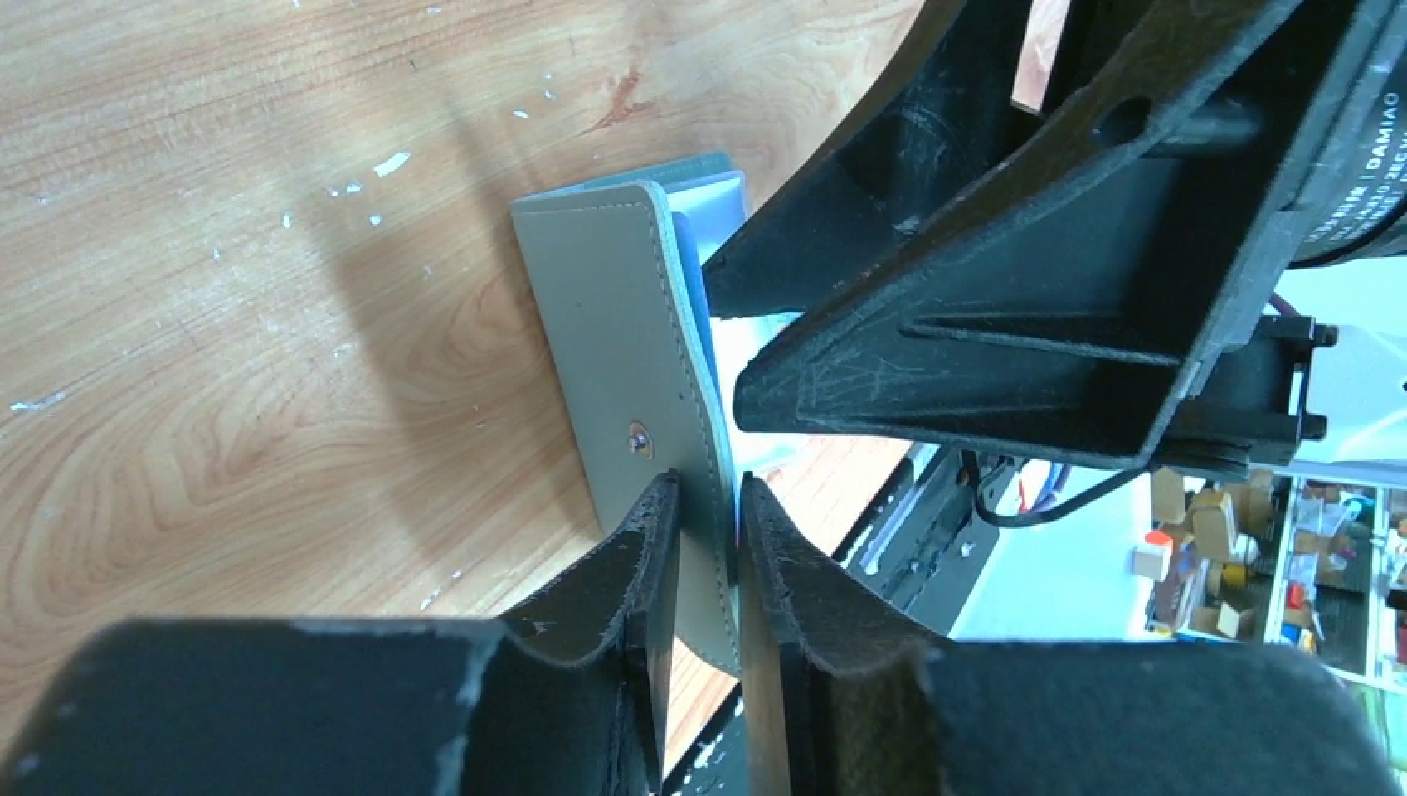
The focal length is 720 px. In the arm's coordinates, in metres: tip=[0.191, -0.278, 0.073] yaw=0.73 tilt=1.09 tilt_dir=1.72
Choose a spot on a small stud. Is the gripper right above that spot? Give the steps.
Small stud: pixel (636, 441)
Spot straight below the gripper: (531, 457)
Offset right in the image ≈ -0.003 m
Offset up in the image ≈ 0.008 m
Image right, in the arm's axes = (cos(yaw), sin(yaw)) = (cos(0.73), sin(0.73)) = (0.745, 0.667)
Image up, in the arm's axes = (-sin(yaw), cos(yaw)) = (-0.667, 0.745)
Move = offset right × image right + offset up × image up = -0.003 × (0.745, 0.667) + 0.008 × (-0.667, 0.745) = (-0.008, 0.004) m
Target = tip + move = (0.191, -0.278) + (-0.008, 0.004) = (0.183, -0.274) m
Distance to move = √((-0.008)² + 0.004²) = 0.009 m
Lined up (within 0.02 m)? 0.009 < 0.02, so yes
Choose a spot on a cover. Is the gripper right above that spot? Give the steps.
Cover: pixel (611, 324)
Spot straight below the gripper: (531, 457)
Offset right in the image ≈ -0.013 m (measured in the arm's xy plane; from this camera angle, the point appears right of the landing spot)
Offset up in the image ≈ 0.034 m
Image right, in the arm's axes = (cos(yaw), sin(yaw)) = (cos(0.73), sin(0.73)) = (0.745, 0.667)
Image up, in the arm's axes = (-sin(yaw), cos(yaw)) = (-0.667, 0.745)
Move = offset right × image right + offset up × image up = -0.013 × (0.745, 0.667) + 0.034 × (-0.667, 0.745) = (-0.032, 0.017) m
Target = tip + move = (0.191, -0.278) + (-0.032, 0.017) = (0.159, -0.261) m
Distance to move = √((-0.032)² + 0.017²) = 0.036 m
Lined up (within 0.02 m)? 0.036 ≥ 0.02, so no
